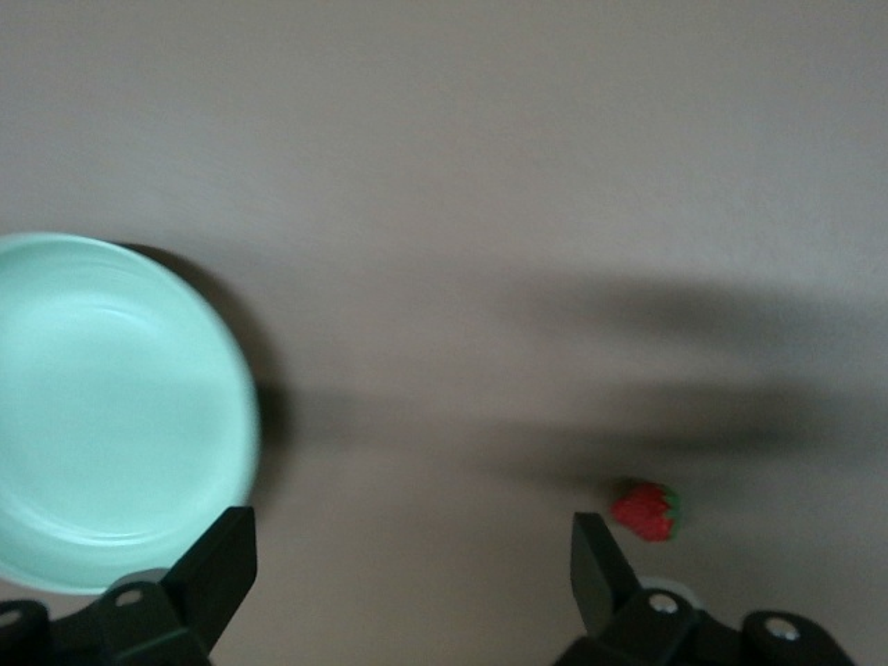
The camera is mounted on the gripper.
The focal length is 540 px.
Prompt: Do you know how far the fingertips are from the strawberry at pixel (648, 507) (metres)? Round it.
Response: 0.17 meters

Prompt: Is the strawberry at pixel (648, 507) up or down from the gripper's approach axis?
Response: Down

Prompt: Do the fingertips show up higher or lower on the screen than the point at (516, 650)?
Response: Higher

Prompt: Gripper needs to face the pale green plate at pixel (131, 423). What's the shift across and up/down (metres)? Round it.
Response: Left 0.17 meters; up 0.00 meters

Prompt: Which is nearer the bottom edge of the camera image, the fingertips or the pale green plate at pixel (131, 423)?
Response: The fingertips

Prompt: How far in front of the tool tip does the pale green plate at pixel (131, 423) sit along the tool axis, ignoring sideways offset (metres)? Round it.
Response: 0.14 meters

